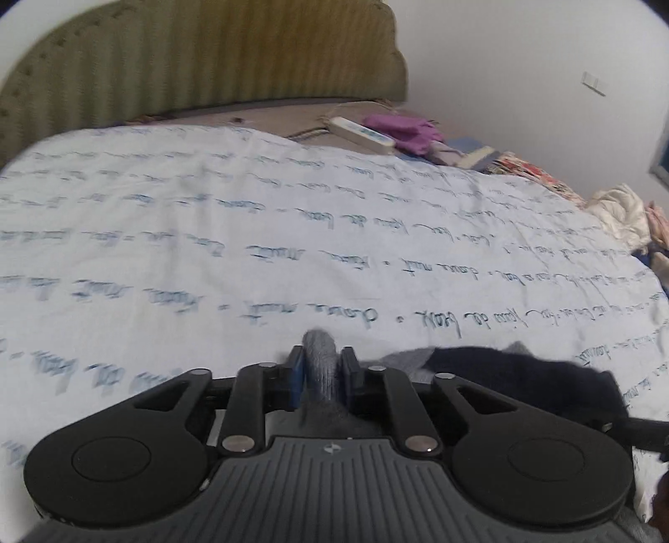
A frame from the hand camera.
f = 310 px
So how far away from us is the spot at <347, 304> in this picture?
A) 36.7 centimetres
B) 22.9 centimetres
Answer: B) 22.9 centimetres
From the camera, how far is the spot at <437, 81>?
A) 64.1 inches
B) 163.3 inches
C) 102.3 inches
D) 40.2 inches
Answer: A) 64.1 inches
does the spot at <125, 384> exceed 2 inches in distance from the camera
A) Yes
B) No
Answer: A) Yes
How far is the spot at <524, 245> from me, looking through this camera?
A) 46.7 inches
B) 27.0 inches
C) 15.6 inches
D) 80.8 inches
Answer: C) 15.6 inches
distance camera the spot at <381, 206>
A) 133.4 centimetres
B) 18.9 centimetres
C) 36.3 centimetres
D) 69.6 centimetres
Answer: C) 36.3 centimetres
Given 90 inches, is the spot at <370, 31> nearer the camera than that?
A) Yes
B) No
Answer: A) Yes
